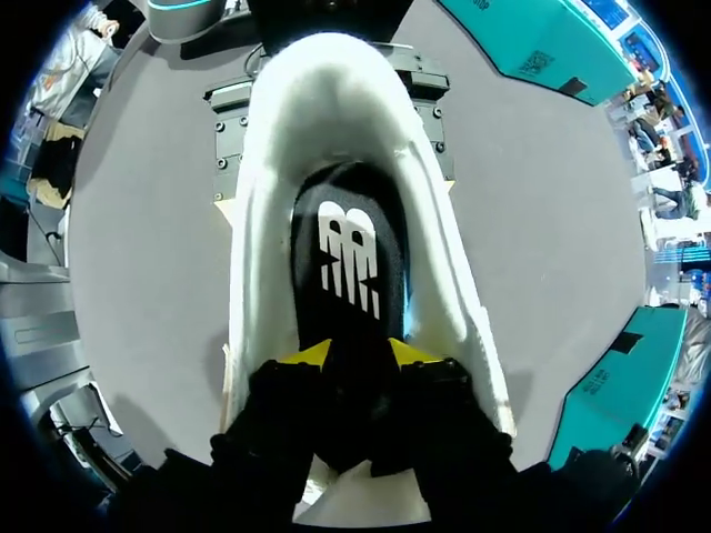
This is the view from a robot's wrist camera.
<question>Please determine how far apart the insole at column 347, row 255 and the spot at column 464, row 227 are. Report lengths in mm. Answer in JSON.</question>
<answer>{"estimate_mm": 102}</answer>
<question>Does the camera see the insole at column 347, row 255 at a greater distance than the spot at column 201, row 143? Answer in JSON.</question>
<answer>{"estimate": false}</answer>
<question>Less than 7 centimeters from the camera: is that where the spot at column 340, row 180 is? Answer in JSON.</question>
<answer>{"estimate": false}</answer>
